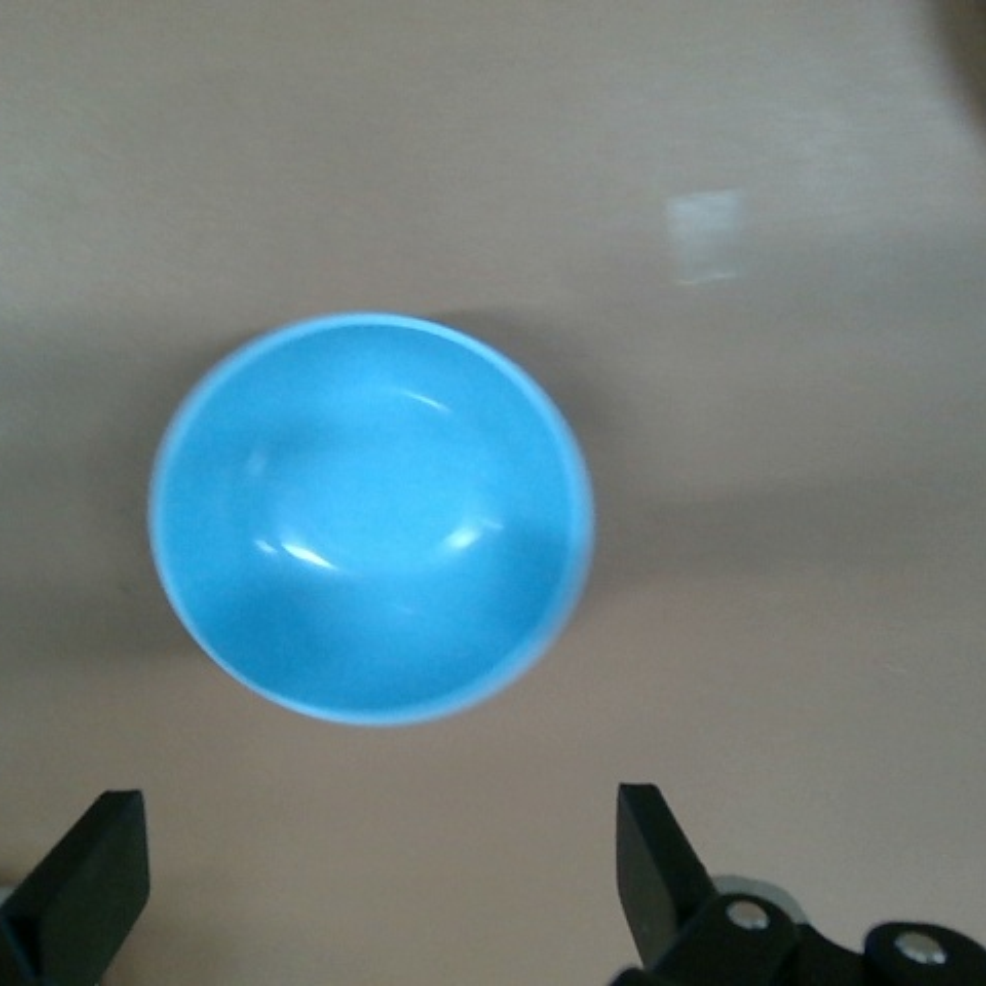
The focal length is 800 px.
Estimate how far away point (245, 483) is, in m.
0.269
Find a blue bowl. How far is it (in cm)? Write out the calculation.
Pixel: (372, 508)
Edge pixels: (371, 315), (371, 724)
Span in the image = 724 − 315 = 409 px
Physical span ≈ 13.4 cm
Depth = focal length × physical span / span in the image = 800 × 13.4 / 409 = 26.2 cm
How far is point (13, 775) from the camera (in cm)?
32.9
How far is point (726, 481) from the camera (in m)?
0.305
